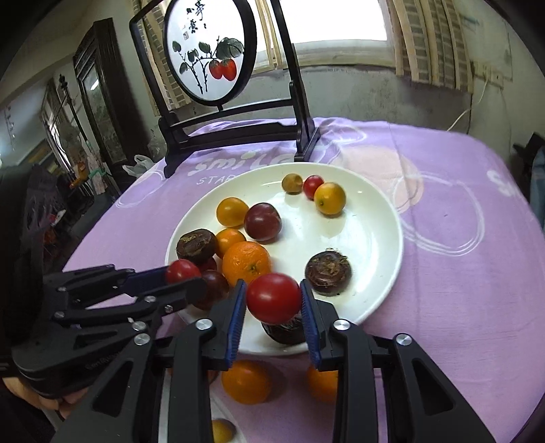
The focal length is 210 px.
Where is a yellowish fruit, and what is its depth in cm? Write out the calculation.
Pixel: (330, 197)
Edges: (329, 182), (329, 215)
Apparent span = 215 - 182 = 33 px
Actual span ≈ 3.8 cm
Distance from the camera = focal length · actual span / apparent span = 210 · 3.8 / 33 = 24.2 cm
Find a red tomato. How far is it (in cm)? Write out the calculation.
Pixel: (273, 295)
Edges: (246, 298), (301, 298)
Apparent span = 301 - 246 = 55 px
Actual span ≈ 2.9 cm
Distance from the camera = focal length · actual span / apparent span = 210 · 2.9 / 55 = 11.1 cm
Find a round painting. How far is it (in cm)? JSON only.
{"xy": [218, 76], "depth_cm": 30.4}
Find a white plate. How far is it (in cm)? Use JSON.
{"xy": [368, 234], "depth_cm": 20.8}
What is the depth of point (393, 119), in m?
0.745
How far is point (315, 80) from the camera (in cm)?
75.2
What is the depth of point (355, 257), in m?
0.196
